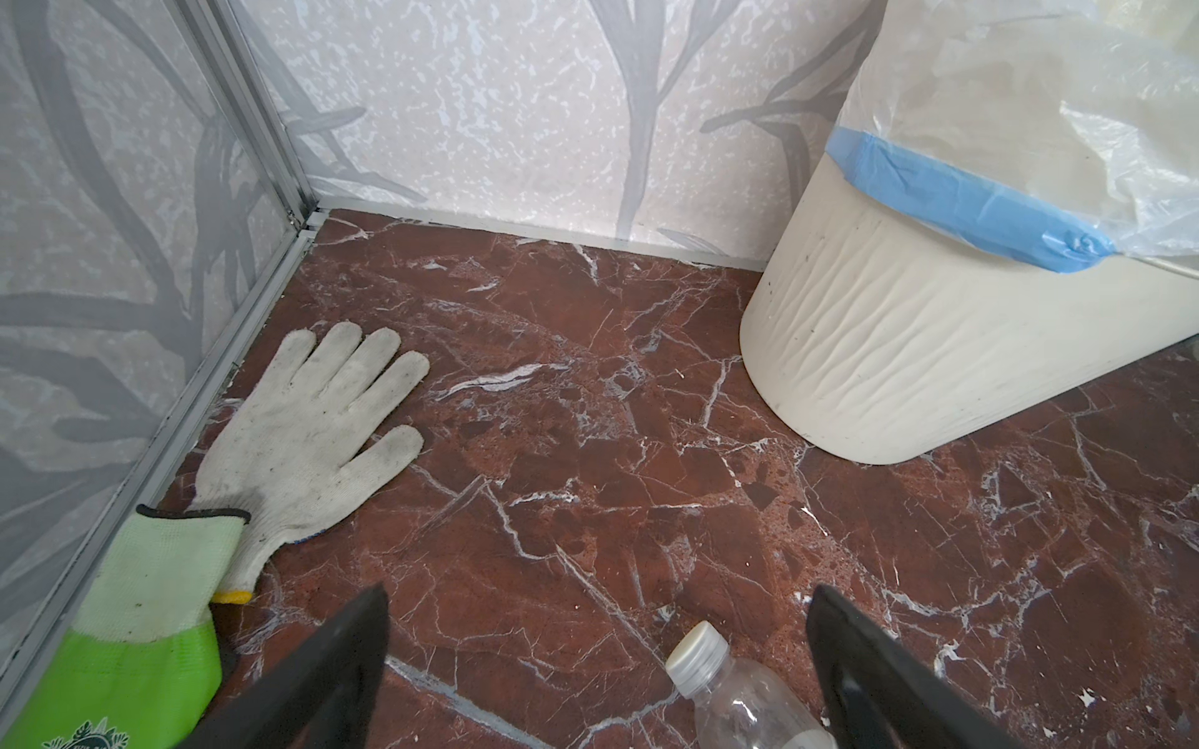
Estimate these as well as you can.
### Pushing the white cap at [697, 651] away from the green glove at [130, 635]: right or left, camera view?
right

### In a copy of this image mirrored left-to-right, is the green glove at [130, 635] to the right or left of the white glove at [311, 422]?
right

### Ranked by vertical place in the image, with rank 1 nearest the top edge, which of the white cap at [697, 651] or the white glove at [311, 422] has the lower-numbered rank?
the white glove

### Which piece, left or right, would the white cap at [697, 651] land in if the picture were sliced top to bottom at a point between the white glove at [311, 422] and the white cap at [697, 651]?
right

